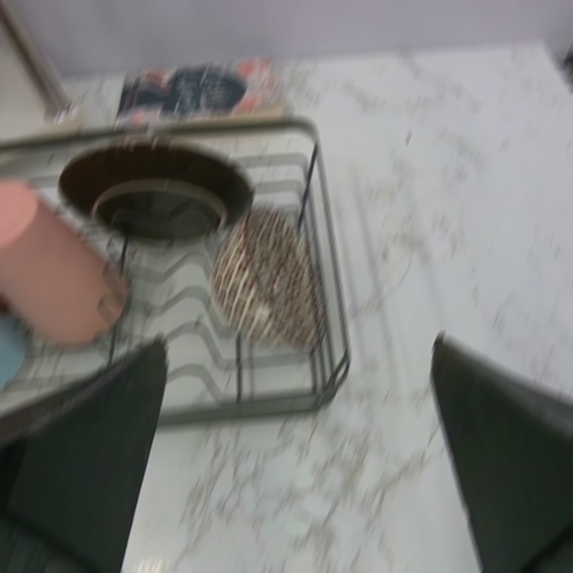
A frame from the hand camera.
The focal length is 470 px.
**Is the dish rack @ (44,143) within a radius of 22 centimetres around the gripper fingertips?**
nope

